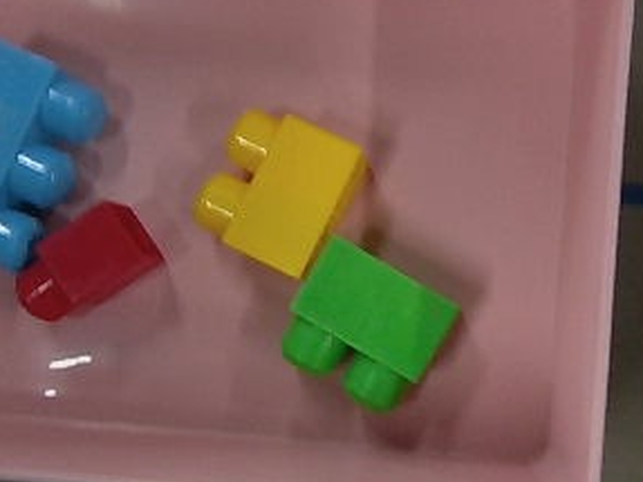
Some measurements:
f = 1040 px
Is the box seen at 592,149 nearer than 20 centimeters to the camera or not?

no

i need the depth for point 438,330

44 centimeters

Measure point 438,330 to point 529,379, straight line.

6 centimeters

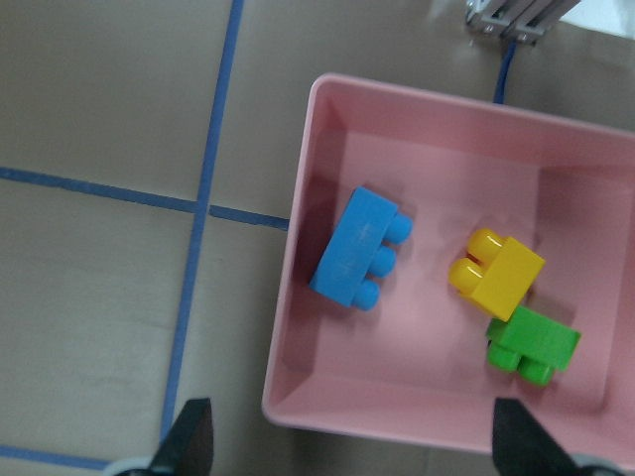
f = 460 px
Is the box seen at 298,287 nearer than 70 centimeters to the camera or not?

yes

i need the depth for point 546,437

12 centimeters

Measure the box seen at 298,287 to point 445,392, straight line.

17 centimeters

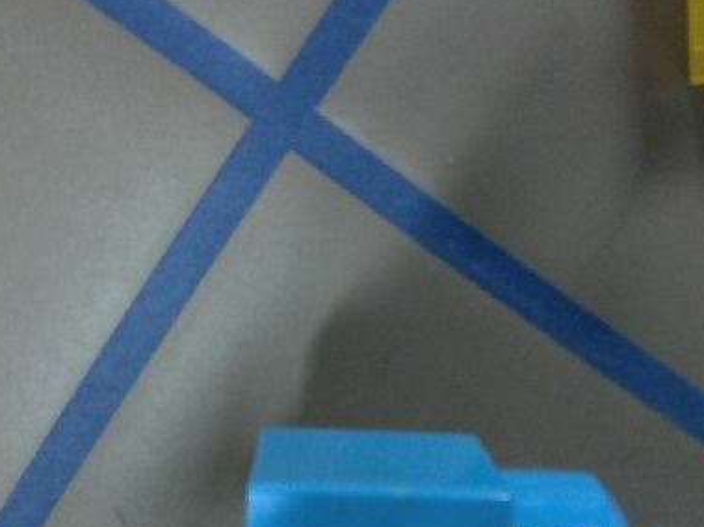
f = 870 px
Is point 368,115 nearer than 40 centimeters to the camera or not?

yes

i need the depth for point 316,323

19 centimeters

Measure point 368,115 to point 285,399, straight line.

7 centimeters

